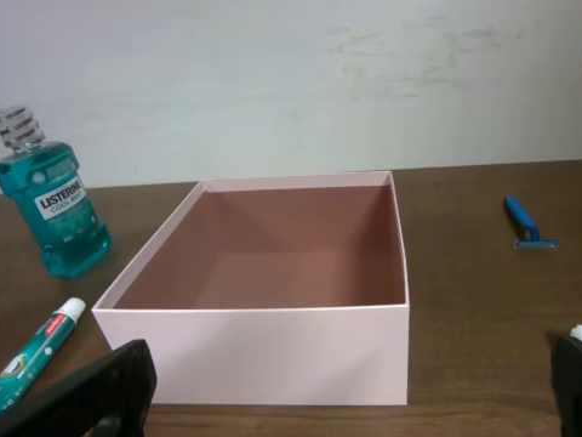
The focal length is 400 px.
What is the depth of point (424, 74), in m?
0.554
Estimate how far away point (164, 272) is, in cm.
32.4
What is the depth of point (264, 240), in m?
0.434
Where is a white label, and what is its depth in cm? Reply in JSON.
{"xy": [61, 199], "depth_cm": 40.2}
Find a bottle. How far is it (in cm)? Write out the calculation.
Position in the image: (36, 176)
Endpoints: (3, 111), (91, 266)
Size in pixels = sqrt((91 - 3)^2 + (266 - 111)^2) = 178 px
Physical size: about 17.7 cm
Depth = focal length * physical size / size in pixels = 400 * 17.7 / 178 = 39.8 cm
